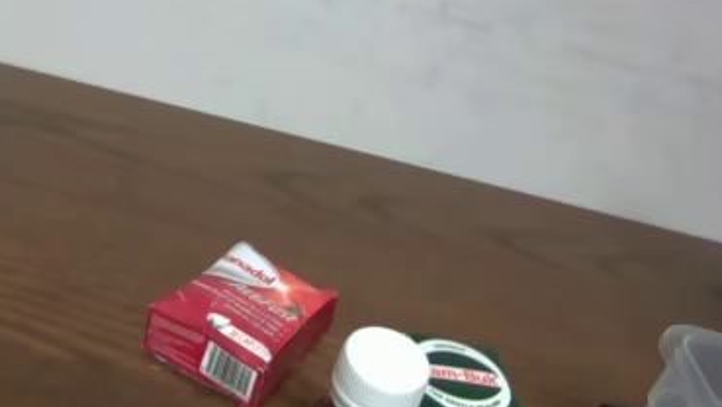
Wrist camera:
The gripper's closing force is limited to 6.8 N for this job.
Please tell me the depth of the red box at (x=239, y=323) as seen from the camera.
12.3 in

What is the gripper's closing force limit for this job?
6.8 N

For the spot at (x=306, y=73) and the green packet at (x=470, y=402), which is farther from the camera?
the spot at (x=306, y=73)

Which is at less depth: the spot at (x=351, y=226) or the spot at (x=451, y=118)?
the spot at (x=351, y=226)

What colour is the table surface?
The table surface is brown.

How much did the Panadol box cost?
Can't tell from the photo

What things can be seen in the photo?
A medicine box, a capped bottle, a Zam-Buk package and a clear plastic container

